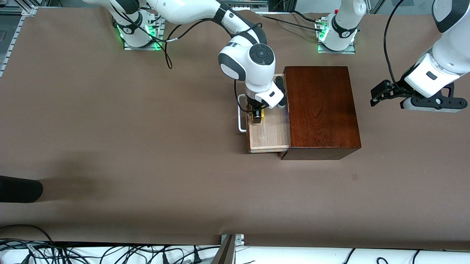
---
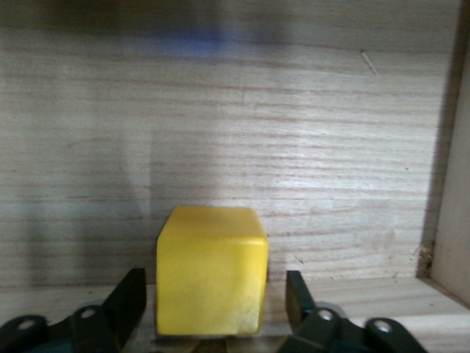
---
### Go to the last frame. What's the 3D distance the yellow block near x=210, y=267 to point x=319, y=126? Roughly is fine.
10 cm.

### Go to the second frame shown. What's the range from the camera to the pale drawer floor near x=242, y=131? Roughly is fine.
17 cm.

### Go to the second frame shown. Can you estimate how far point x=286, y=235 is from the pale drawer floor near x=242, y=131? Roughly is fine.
7 cm.

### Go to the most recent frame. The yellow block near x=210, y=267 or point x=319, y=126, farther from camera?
Point x=319, y=126.

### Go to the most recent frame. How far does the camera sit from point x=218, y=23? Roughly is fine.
16 cm.

